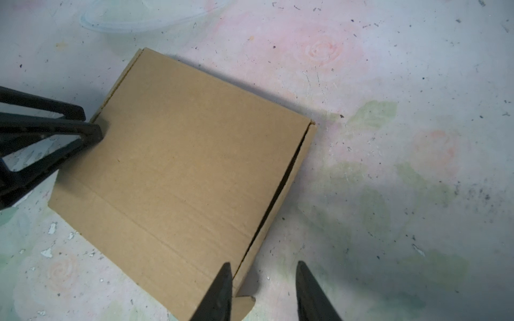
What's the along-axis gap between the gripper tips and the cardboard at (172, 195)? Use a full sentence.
Measured along the approach axis, the fingertips are short of the cardboard at (172, 195) by 6.6 cm.

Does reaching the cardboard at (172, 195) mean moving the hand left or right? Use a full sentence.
For alignment with the cardboard at (172, 195), the direction of travel is left.

